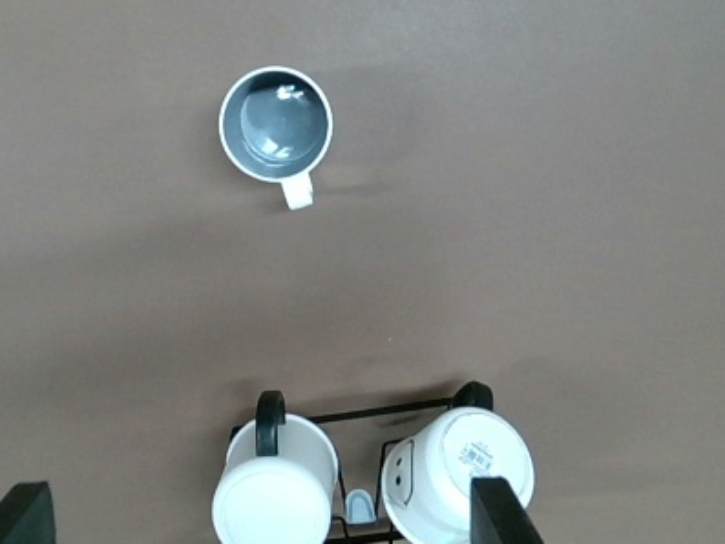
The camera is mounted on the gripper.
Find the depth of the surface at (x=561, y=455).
26.7 in
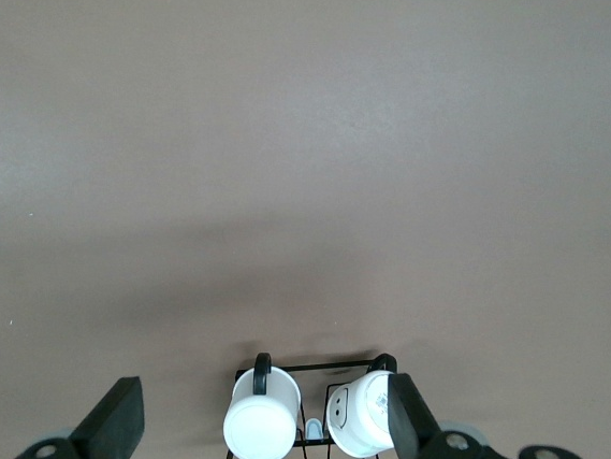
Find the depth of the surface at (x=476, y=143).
22.8 in
